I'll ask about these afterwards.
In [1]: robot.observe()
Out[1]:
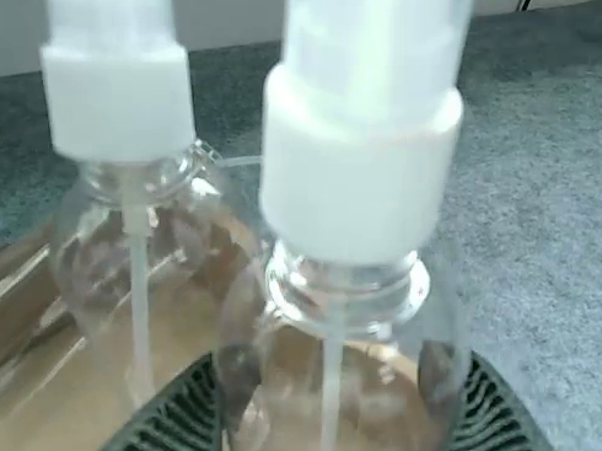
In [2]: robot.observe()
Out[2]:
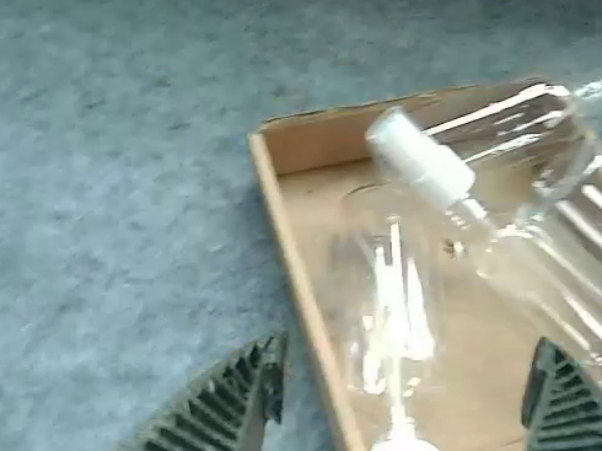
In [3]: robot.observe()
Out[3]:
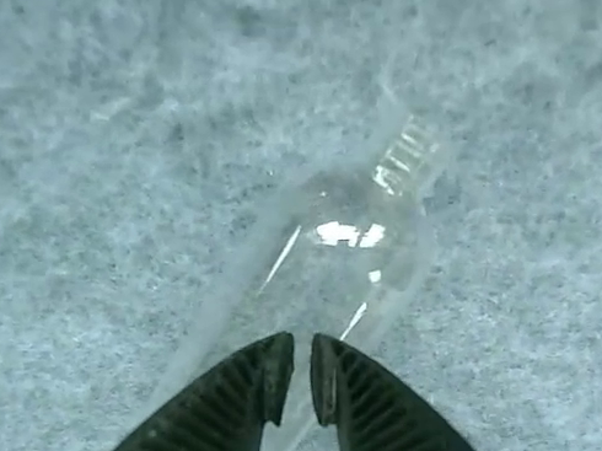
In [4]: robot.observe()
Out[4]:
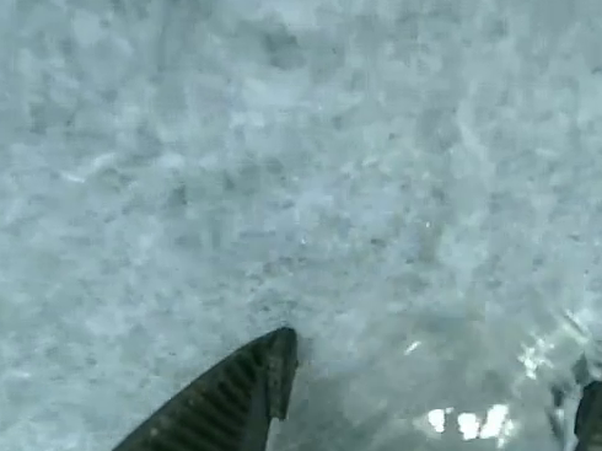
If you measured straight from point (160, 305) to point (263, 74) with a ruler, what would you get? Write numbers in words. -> Five centimetres
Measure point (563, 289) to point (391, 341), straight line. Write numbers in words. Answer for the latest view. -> Four centimetres
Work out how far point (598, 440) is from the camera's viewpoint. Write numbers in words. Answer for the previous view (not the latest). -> Seventeen centimetres
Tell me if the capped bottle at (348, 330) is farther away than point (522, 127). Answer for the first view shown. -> No
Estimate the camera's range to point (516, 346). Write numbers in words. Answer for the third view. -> Fifteen centimetres
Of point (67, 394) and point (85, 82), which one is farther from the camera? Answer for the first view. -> Point (67, 394)
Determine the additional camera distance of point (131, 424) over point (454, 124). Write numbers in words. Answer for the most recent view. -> Three centimetres
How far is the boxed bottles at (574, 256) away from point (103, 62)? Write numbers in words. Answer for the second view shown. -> Twenty-five centimetres
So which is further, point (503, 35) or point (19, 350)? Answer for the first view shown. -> Point (503, 35)
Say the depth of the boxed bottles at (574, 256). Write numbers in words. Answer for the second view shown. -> Twenty-six centimetres
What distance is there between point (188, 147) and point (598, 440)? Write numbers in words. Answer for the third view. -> Sixteen centimetres
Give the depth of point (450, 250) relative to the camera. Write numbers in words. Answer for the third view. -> Thirteen centimetres
